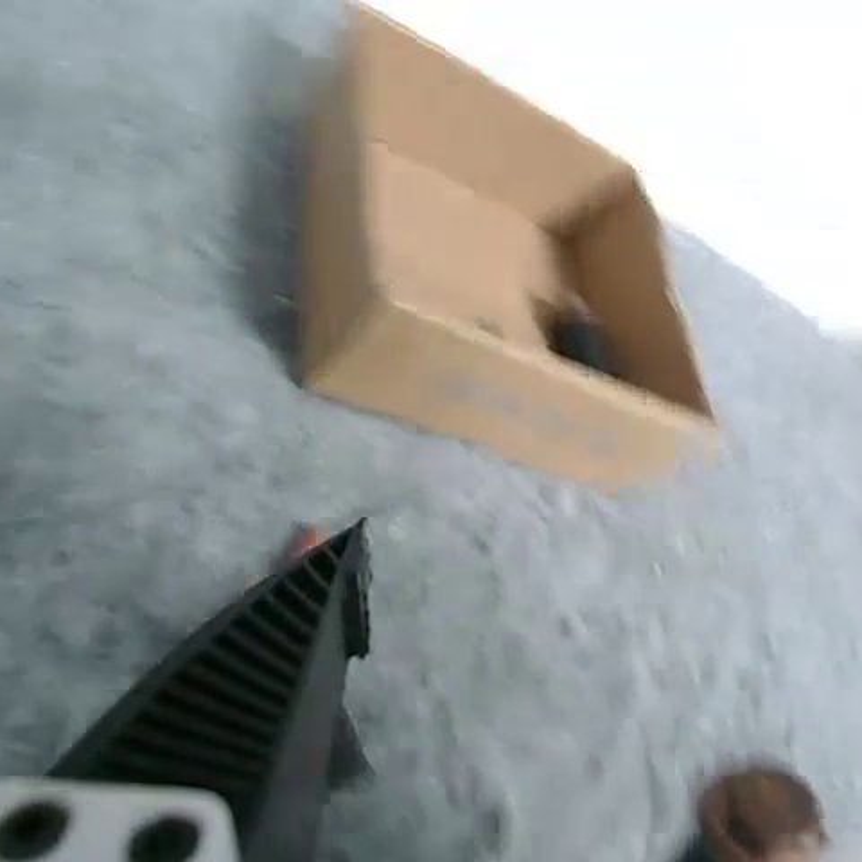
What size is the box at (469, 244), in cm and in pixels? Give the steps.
Physical span ≈ 16.2 cm
Endpoints: (304, 188), (681, 317)
Apparent span = √((681 - 304)² + (317 - 188)²) = 398 px
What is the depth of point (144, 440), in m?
0.223
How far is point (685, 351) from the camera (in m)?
0.328
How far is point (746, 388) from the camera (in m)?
0.444
